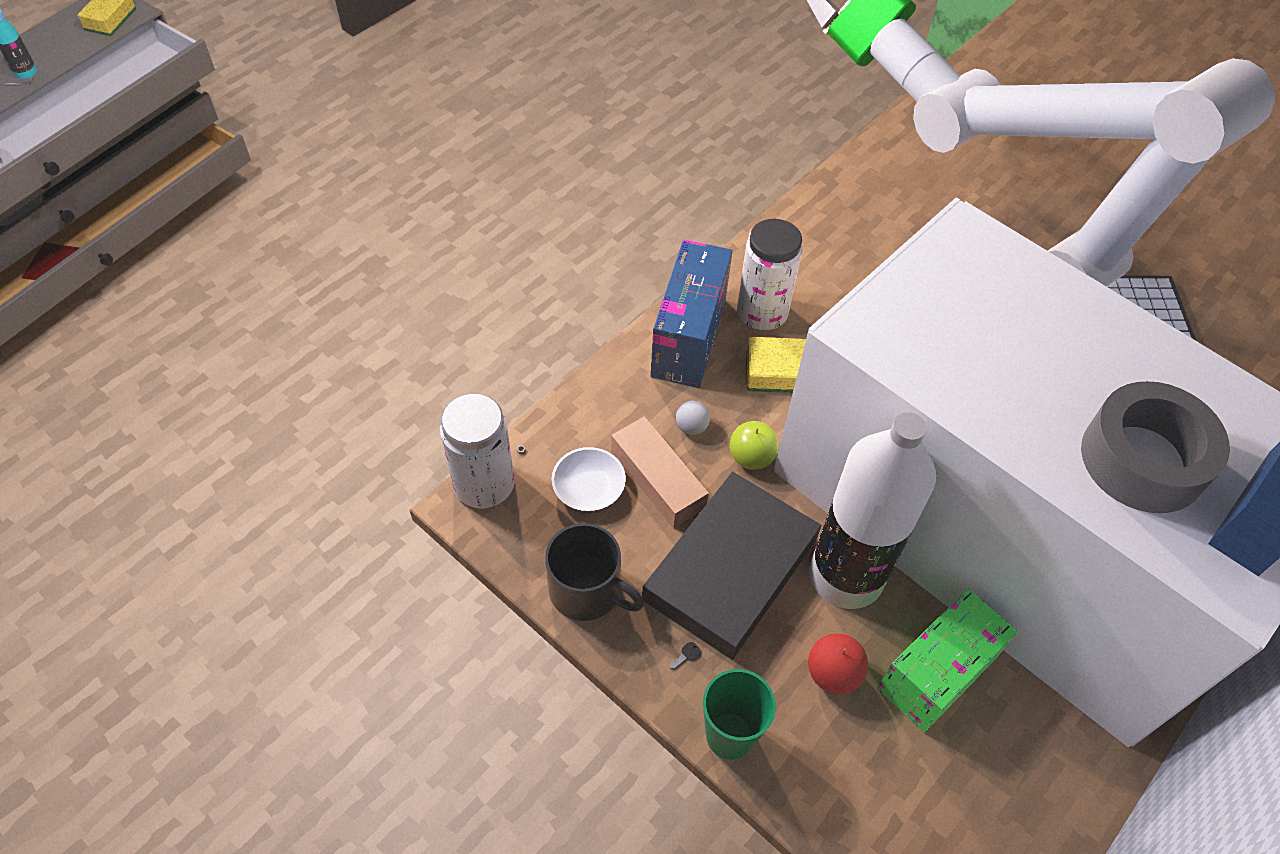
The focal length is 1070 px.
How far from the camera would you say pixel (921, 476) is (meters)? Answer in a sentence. Its depth is about 1.02m.
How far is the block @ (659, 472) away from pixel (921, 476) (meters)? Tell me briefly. About 0.35m apart.
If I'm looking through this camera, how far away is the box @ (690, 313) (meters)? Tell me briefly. 1.33m from the camera.
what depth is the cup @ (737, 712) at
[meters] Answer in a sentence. It's about 1.14m away.
